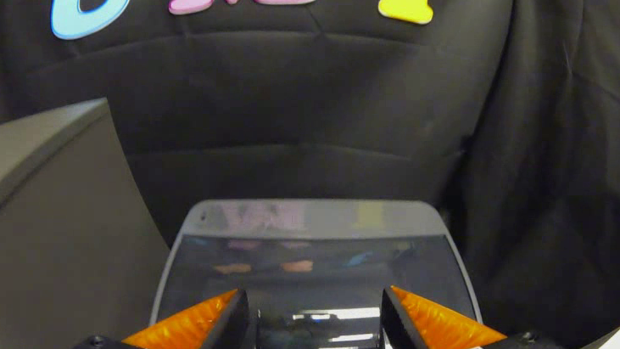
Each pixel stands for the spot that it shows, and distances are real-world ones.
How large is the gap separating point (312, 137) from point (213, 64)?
0.922 ft

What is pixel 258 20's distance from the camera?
0.470m

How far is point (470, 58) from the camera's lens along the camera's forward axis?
0.518m

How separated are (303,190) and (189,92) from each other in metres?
0.369

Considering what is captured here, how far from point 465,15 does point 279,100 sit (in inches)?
19.17

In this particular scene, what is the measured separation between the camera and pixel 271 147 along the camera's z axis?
61.0 cm

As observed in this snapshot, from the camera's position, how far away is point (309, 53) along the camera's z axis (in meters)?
0.516

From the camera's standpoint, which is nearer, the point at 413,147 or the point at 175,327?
the point at 175,327

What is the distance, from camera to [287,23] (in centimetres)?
47.7

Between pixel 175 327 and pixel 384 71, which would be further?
pixel 384 71

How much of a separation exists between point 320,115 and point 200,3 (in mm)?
384

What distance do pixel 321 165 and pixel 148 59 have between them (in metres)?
0.487

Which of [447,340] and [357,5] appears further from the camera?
[357,5]

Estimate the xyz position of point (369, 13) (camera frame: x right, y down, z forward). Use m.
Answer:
(0.116, -0.376, 0.466)

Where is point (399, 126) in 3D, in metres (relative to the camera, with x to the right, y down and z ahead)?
(0.205, -0.127, 0.609)

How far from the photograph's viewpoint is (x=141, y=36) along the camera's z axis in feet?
1.485

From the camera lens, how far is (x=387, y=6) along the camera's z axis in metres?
0.452

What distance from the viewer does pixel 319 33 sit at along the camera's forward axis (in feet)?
1.617

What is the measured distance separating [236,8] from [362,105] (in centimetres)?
35.9

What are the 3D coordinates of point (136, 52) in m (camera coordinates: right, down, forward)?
(-0.378, -0.308, 0.462)

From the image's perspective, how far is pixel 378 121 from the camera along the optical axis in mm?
600
